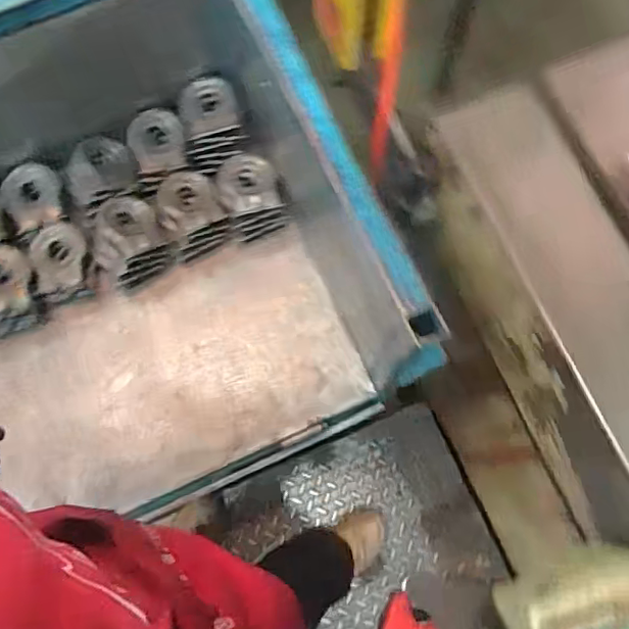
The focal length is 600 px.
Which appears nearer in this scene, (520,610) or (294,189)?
(520,610)

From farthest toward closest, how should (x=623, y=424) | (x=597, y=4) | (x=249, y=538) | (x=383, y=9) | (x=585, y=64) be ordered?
(x=597, y=4), (x=249, y=538), (x=623, y=424), (x=585, y=64), (x=383, y=9)

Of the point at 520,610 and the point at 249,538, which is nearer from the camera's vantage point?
the point at 520,610

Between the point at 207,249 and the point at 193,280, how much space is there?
0.058 meters

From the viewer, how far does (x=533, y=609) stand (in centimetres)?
58.1

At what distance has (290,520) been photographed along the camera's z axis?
122.6cm

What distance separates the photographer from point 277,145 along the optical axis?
1004 millimetres

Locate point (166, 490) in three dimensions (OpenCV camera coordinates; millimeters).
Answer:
(-231, 276, 943)

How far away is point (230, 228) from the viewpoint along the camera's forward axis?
99.5 cm

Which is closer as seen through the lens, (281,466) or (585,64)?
(585,64)

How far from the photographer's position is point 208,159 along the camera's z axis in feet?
3.326

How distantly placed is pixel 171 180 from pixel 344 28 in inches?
20.40

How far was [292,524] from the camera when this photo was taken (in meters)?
1.224

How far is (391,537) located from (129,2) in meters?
1.078

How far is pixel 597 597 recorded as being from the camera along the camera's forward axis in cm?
55.7

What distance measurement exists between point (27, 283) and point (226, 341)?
0.325 m

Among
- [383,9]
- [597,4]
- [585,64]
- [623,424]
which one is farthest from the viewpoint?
[597,4]

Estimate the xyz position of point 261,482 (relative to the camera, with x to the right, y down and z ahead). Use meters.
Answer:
(-0.109, 0.350, 1.254)

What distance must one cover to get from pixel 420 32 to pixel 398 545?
1.815 meters

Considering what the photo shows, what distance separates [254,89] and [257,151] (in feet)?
0.323

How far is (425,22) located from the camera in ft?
7.163

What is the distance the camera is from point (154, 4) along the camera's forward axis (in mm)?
930

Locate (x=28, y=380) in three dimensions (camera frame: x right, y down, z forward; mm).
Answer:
(-446, 103, 938)
